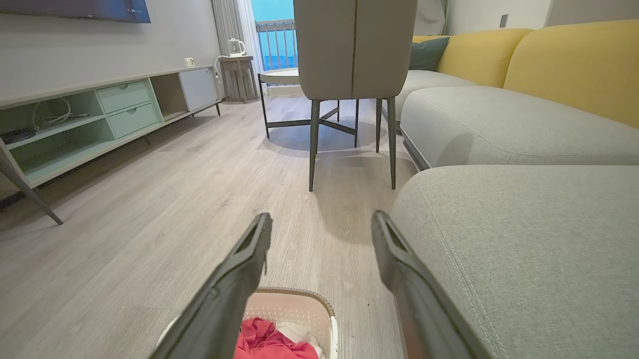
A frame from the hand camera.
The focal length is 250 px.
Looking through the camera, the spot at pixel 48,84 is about 1.42m away.
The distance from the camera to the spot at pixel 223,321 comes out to 0.07m.
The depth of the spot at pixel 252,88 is 3.40m.
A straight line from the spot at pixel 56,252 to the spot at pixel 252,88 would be 2.94m long.
